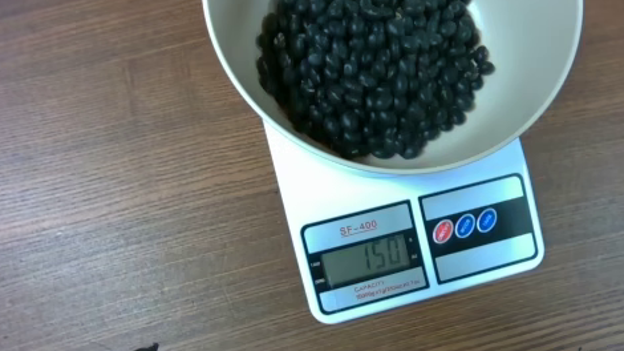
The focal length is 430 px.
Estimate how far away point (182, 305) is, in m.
0.266
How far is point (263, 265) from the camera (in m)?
0.273
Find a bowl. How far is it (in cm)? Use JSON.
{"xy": [527, 13], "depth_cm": 22.6}
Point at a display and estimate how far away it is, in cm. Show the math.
Position in the image: (356, 262)
Edges: (324, 271), (406, 249)
Size in pixels = sqrt((406 - 324)**2 + (271 - 249)**2) = 85 px
Real size ~ 5.1 cm
Depth = focal length * real size / size in pixels = 430 * 5.1 / 85 = 25.8 cm
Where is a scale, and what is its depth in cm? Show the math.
Position in the image: (404, 237)
Edges: (290, 227), (527, 169)
Size in pixels = sqrt((527 - 290)**2 + (227 - 169)**2) = 244 px
Real size ~ 15.1 cm
Depth = focal length * real size / size in pixels = 430 * 15.1 / 244 = 26.6 cm
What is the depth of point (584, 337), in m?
0.289
